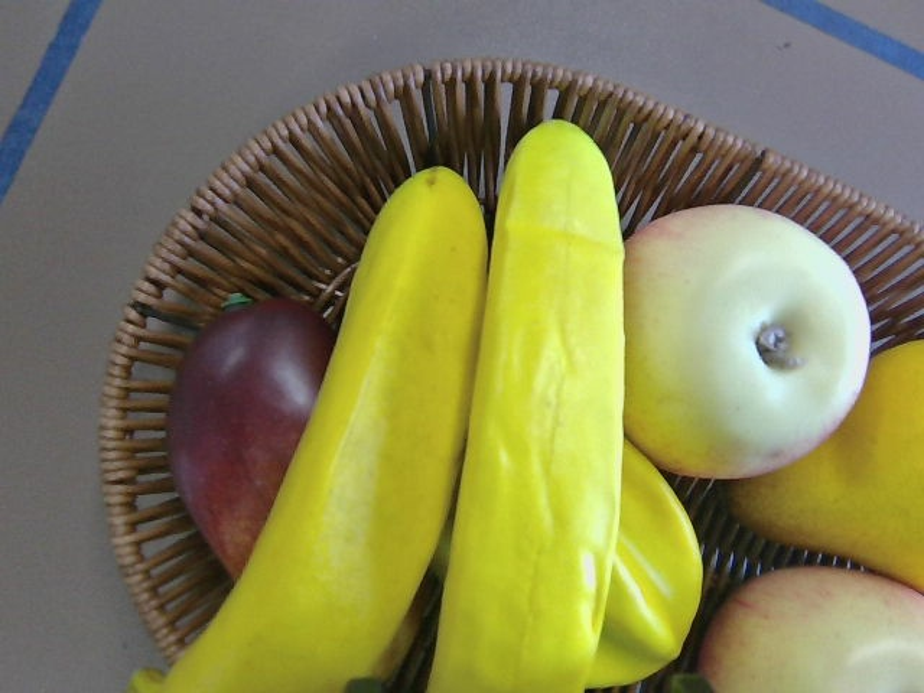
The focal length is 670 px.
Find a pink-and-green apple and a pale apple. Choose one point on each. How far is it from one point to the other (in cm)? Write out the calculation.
Pink-and-green apple: at (748, 318), depth ≈ 17.1 cm
Pale apple: at (803, 628), depth ≈ 18.6 cm
Difference across the image ≈ 8.9 cm
Depth difference = 18.6 - 17.1 = 1.5 cm
Distance = √(difference across the image² + depth difference²) = √(8.9² + 1.5²) = 9.0 cm
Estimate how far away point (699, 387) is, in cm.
17.1
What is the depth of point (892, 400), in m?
0.19
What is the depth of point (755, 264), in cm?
17.3
